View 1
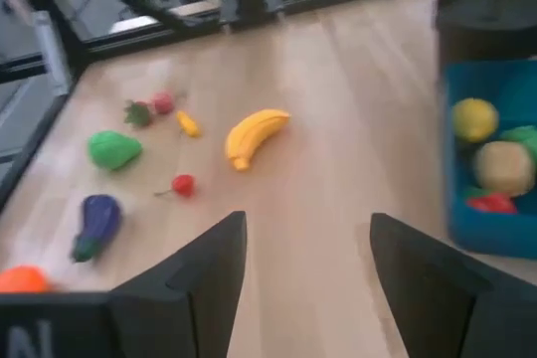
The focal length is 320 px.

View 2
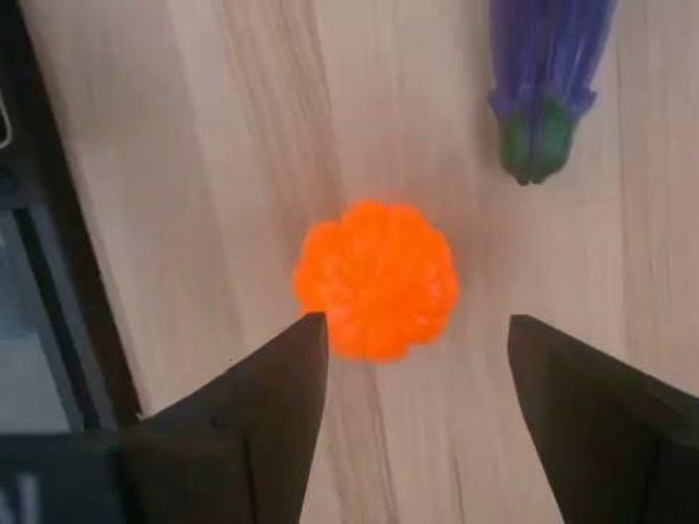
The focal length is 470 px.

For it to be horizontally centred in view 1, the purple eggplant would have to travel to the right.
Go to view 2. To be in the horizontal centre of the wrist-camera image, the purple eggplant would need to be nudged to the left.
